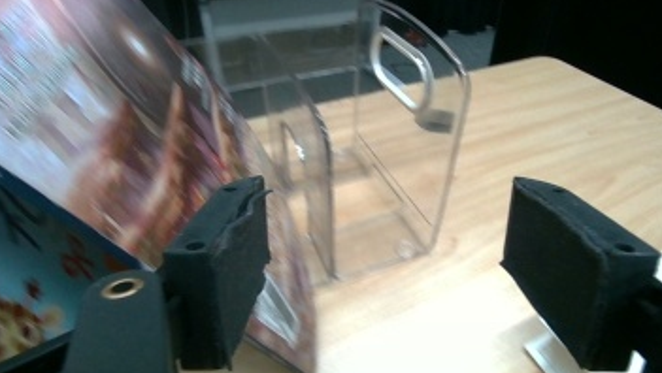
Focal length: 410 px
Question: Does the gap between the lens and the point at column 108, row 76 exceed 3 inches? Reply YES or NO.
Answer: YES.

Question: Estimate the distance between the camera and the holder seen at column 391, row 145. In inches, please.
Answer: Approximately 12.5 inches.

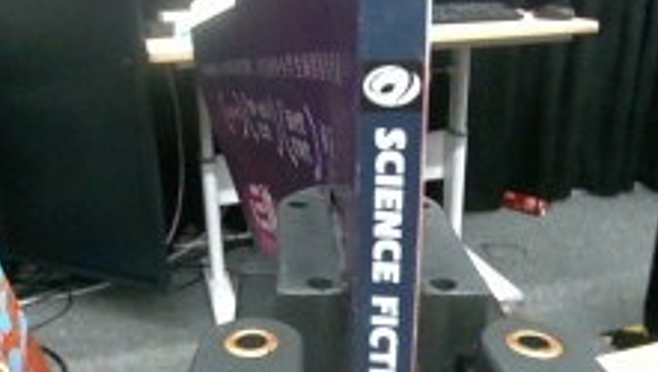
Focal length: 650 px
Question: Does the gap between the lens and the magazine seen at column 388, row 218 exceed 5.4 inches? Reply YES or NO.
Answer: NO.

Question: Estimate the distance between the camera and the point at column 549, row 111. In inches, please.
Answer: Approximately 91.6 inches.

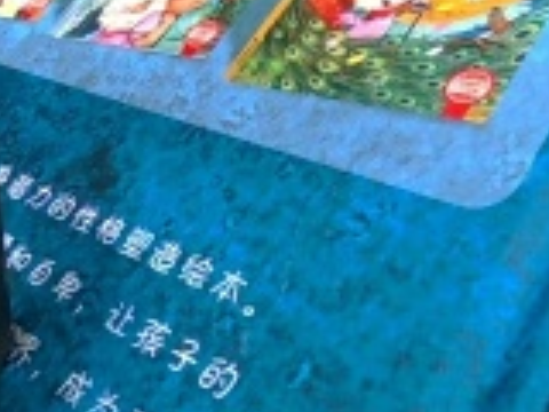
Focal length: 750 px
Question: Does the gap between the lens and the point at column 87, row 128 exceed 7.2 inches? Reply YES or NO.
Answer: NO.

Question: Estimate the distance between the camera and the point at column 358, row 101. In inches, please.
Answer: Approximately 3.9 inches.

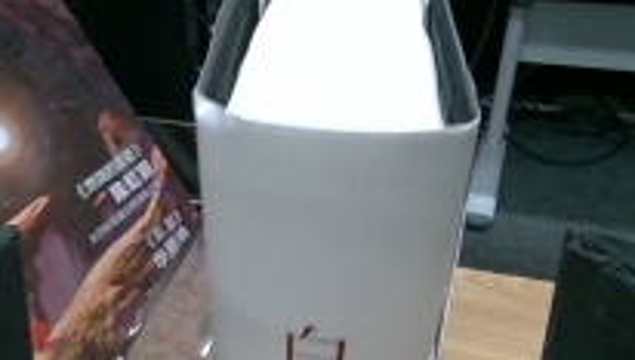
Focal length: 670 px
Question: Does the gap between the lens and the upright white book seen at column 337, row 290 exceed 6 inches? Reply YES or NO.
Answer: NO.

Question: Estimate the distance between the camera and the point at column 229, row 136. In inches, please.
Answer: Approximately 3.6 inches.

